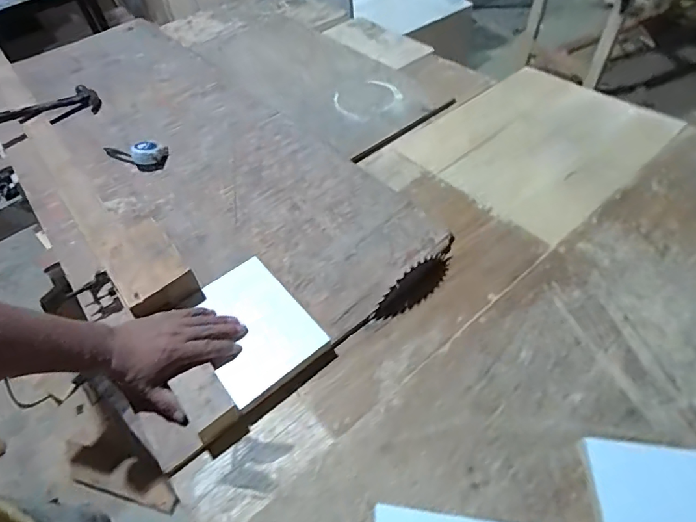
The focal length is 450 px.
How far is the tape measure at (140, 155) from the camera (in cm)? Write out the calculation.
Edge pixels: (104, 151), (169, 151)
Real size: about 12.9 cm
Size in the image = 169 - 104 = 65 px
Distance from the camera = focal length * real size / size in the image = 450 * 12.9 / 65 = 89.3 cm
